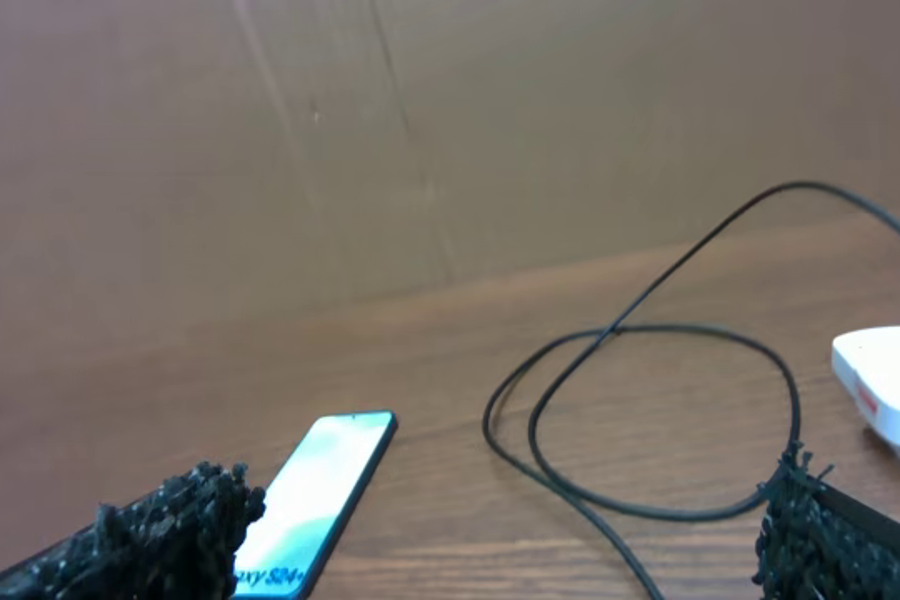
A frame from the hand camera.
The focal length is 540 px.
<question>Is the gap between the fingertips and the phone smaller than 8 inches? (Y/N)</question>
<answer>N</answer>
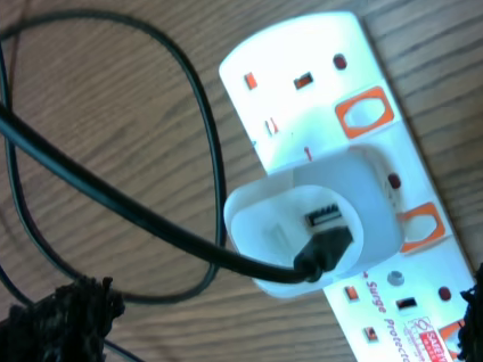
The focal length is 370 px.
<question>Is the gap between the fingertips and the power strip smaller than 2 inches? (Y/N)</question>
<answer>N</answer>
